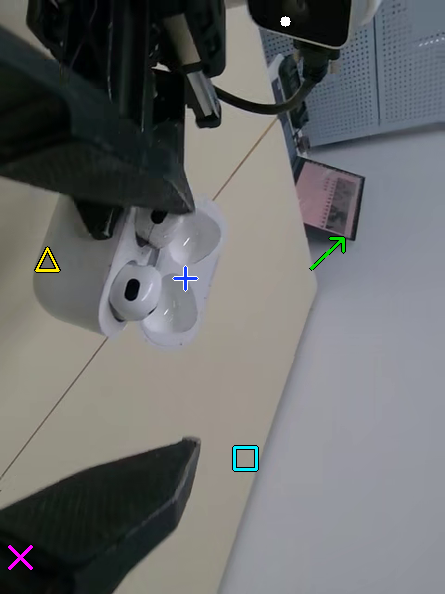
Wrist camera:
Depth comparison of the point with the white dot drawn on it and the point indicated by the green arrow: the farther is the point indicated by the green arrow.
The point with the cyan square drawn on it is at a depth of 578 mm.
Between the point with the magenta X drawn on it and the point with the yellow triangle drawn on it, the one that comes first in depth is the point with the magenta X drawn on it.
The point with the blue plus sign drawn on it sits 115 mm from the camera.
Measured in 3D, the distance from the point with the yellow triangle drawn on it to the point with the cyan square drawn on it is 549 mm.
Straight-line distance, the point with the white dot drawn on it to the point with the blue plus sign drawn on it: 107 mm.
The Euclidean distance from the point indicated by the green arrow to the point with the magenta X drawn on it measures 1081 mm.
